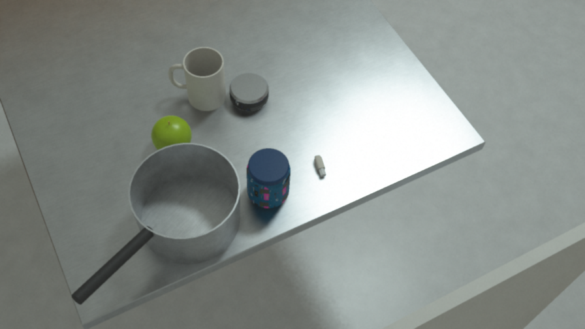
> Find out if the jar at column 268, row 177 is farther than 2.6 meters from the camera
No
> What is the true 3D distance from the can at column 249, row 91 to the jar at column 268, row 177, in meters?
Around 0.27 meters, point to point.
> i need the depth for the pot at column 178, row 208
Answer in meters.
Somewhere near 1.28 meters.
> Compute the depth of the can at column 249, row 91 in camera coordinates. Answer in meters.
The depth is 1.40 meters.
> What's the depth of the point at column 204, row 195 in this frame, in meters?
The point at column 204, row 195 sits about 1.29 meters away.
